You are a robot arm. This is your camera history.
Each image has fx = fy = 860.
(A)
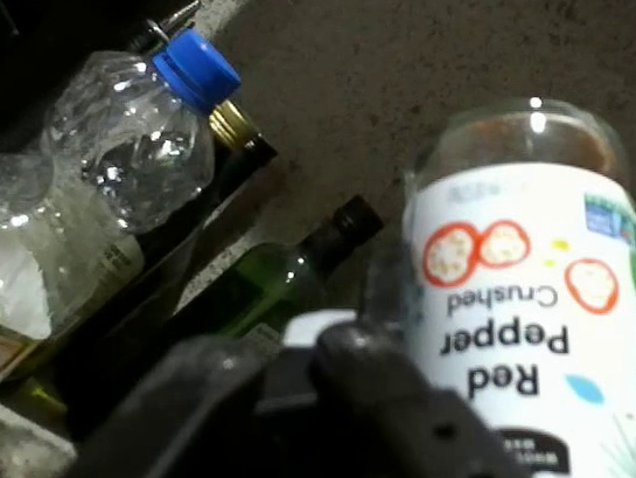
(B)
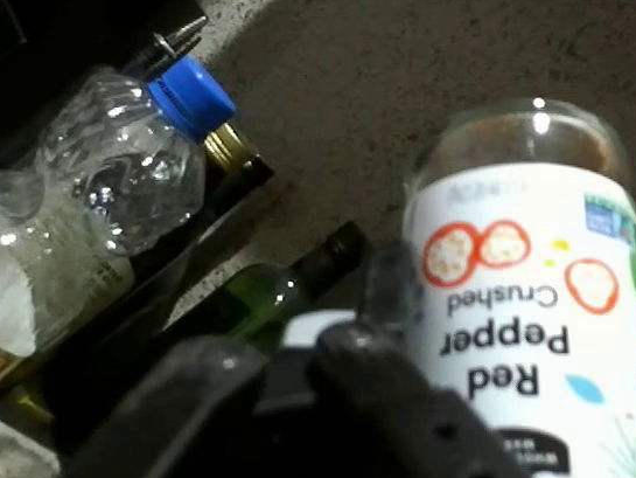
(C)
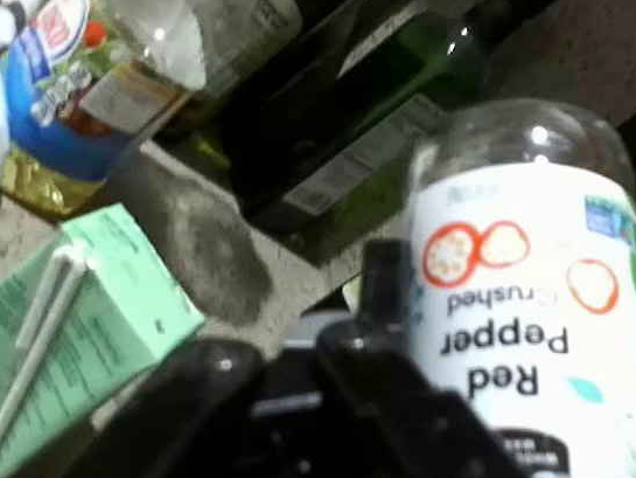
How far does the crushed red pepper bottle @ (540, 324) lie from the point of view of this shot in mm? ~136 millimeters.
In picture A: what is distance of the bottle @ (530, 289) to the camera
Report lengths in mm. ~139 millimeters.
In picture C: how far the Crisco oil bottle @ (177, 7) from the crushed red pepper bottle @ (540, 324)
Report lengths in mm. ~328 millimeters.
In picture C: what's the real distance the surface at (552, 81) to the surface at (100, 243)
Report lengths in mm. ~399 millimeters.
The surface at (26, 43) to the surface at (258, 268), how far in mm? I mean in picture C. ~239 millimeters.
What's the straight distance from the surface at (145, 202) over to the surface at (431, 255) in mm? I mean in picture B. ~320 millimeters.
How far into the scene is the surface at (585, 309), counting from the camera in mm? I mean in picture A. ~138 millimeters.
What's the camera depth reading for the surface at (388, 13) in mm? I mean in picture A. ~762 millimeters.
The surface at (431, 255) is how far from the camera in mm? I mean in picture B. ~153 millimeters.
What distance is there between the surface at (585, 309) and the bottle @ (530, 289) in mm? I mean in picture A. ~9 millimeters.
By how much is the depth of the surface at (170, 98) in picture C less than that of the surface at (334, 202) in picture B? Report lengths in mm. 289 millimeters.
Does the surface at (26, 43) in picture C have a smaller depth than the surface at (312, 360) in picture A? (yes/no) No.
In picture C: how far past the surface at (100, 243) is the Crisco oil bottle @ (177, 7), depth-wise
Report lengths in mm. ~94 millimeters.
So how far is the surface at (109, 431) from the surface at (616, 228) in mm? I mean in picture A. ~94 millimeters.
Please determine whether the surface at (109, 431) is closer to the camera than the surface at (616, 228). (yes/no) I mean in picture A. Yes.
